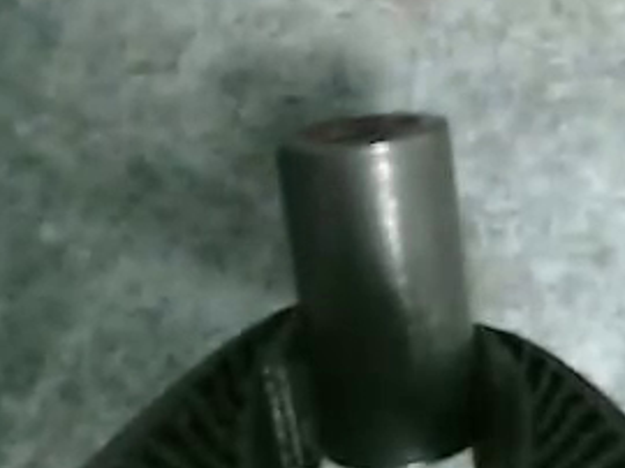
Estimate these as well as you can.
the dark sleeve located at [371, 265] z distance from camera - 0.106 metres
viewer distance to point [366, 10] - 0.128 metres
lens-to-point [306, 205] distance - 0.107 metres
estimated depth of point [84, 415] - 0.134 metres
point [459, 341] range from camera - 0.111 metres
